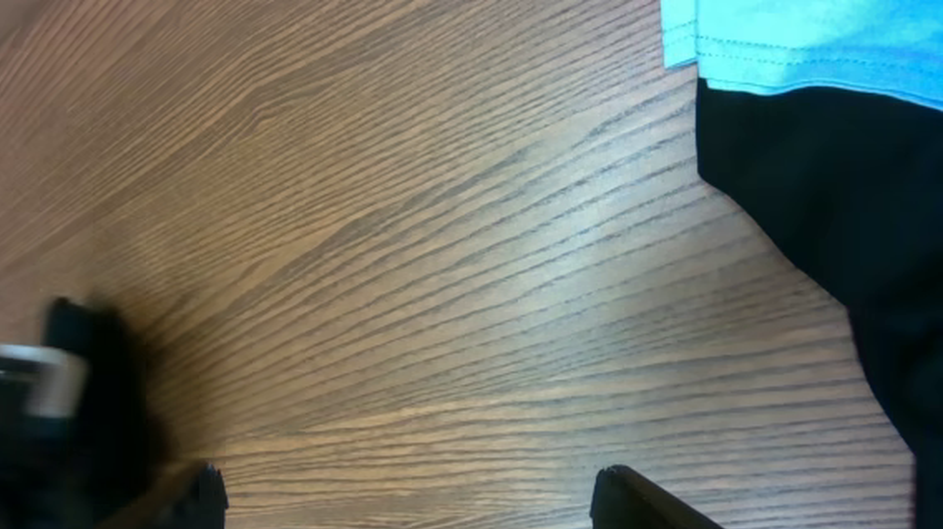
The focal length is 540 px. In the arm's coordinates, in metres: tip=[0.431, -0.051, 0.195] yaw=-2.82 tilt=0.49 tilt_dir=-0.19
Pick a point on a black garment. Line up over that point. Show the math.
Black garment: pixel (822, 156)
Spot straight below the gripper: (577, 296)
Offset right in the picture ≈ 0.089 m
Offset up in the picture ≈ 0.066 m
Picture right, in the arm's axes = (cos(yaw), sin(yaw)) = (cos(-2.82), sin(-2.82)) = (-0.949, -0.316)
Picture up, in the arm's axes = (-sin(yaw), cos(yaw)) = (0.316, -0.949)
Move = offset right · picture right + offset up · picture up = 0.089 · (-0.949, -0.316) + 0.066 · (0.316, -0.949) = (-0.064, -0.091) m
Target = tip + move = (0.431, -0.051) + (-0.064, -0.091) = (0.367, -0.142) m
Length of the move = √((-0.064)² + (-0.091)²) = 0.111 m
Already lined up (within 0.02 m)? 0.111 ≥ 0.02, so no
